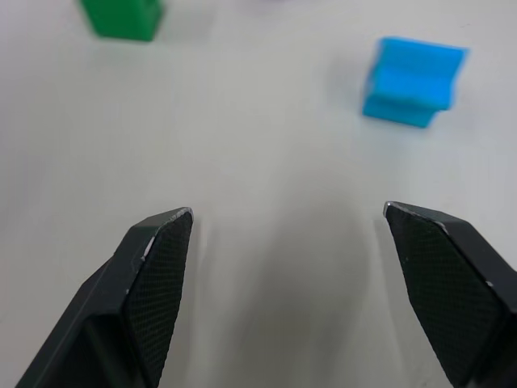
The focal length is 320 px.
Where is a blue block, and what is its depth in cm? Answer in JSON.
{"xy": [414, 81], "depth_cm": 11.5}
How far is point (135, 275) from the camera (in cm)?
6.2
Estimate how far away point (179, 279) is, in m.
0.086
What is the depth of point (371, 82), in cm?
12.1
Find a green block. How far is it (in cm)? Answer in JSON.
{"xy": [121, 17], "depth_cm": 14.4}
